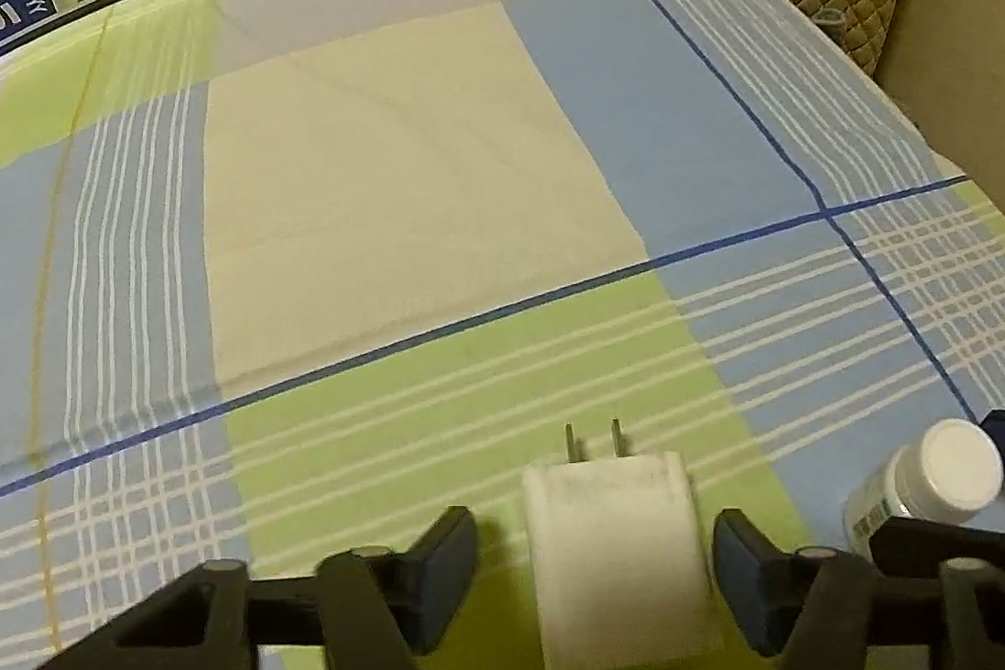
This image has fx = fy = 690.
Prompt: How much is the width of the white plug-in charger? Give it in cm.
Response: 3.5

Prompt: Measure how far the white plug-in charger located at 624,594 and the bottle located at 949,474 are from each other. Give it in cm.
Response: 8.2

